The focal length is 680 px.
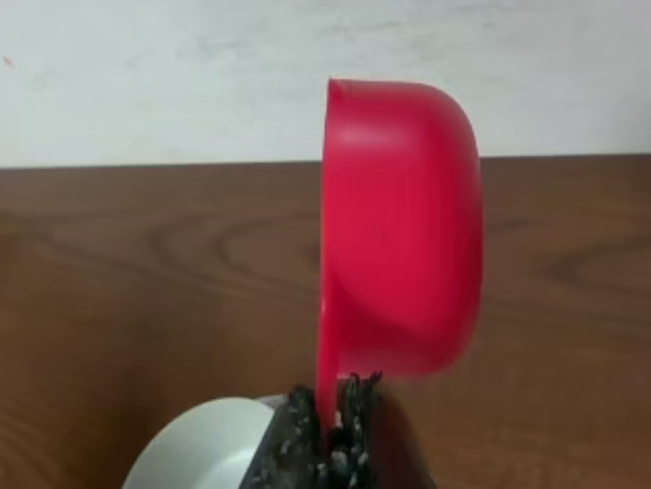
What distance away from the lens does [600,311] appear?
0.434 m

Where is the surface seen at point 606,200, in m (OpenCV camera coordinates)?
(0.200, -0.032, 0.482)

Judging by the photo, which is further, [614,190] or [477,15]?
[614,190]

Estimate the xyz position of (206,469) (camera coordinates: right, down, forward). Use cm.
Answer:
(-7.4, 14.0, 42.8)

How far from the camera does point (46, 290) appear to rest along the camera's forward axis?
2.324ft

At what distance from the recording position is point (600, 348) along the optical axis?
418 mm

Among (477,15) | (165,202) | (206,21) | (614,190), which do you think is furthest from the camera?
(165,202)

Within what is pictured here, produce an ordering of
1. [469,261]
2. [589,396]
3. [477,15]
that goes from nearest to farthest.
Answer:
[469,261]
[589,396]
[477,15]

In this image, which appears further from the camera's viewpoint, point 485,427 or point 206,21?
point 206,21

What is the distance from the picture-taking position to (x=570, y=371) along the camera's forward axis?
0.418m

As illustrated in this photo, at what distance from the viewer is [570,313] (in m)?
0.441

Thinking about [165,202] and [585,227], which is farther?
[165,202]

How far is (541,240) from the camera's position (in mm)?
485

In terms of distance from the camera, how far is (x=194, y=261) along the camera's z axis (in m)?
0.638

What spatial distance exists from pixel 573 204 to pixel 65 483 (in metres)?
0.443

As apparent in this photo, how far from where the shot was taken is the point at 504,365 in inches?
17.23

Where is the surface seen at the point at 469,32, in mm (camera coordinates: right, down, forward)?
(100, -148, 464)

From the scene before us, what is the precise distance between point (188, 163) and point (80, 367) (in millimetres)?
251

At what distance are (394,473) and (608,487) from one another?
34.5cm

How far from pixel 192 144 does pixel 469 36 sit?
345 mm

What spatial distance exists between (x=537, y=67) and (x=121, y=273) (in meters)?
0.434

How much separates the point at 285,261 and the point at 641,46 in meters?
0.317

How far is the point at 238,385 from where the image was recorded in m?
0.521
